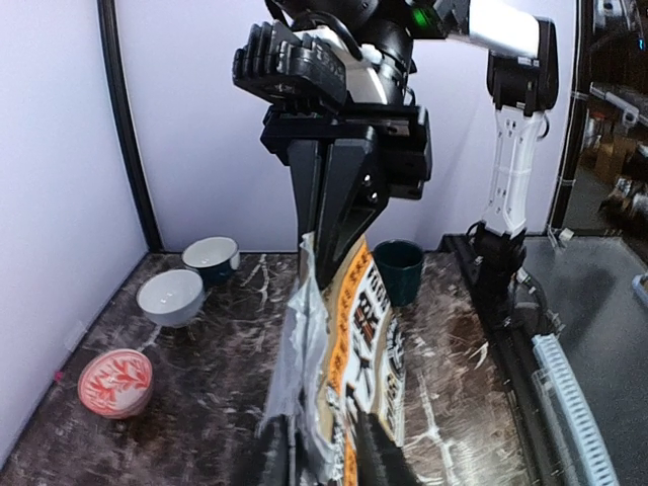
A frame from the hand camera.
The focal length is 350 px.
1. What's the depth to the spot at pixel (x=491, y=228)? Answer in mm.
499 mm
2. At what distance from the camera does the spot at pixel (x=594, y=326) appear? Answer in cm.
47.3 cm
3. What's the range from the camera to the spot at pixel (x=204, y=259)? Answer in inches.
25.6 in
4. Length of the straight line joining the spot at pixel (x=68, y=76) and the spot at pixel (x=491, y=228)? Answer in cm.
81.5 cm
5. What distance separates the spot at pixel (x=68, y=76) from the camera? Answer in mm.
502 mm
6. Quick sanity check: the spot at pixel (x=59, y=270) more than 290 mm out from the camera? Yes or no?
yes
